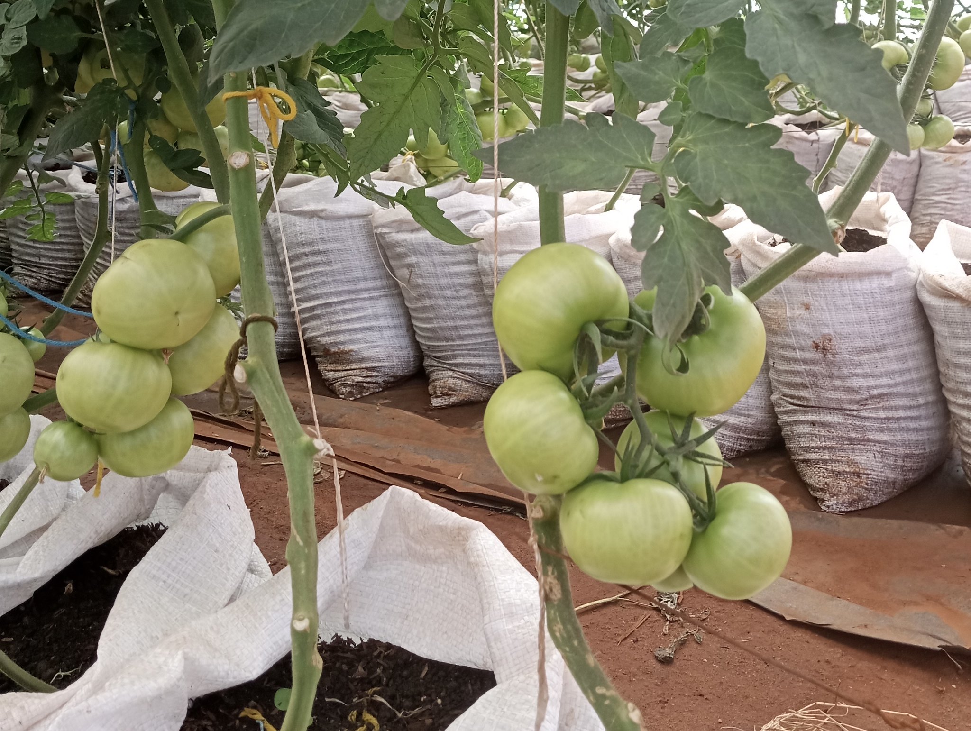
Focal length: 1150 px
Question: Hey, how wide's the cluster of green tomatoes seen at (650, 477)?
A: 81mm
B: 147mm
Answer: B: 147mm

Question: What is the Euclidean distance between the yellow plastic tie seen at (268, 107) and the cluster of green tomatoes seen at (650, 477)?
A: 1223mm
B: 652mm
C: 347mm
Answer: C: 347mm

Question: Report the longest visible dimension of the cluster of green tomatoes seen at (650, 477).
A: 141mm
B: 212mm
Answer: B: 212mm

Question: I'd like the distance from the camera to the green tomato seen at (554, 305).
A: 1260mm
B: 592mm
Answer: B: 592mm

